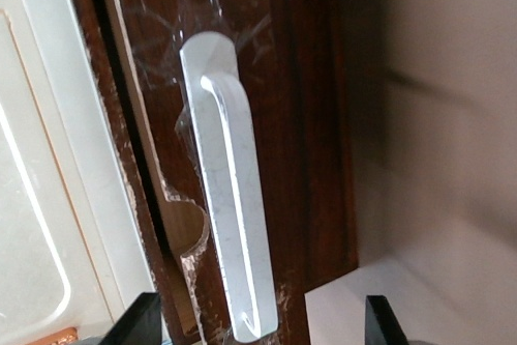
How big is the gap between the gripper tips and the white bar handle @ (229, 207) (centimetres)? Distance is 8.2 cm.
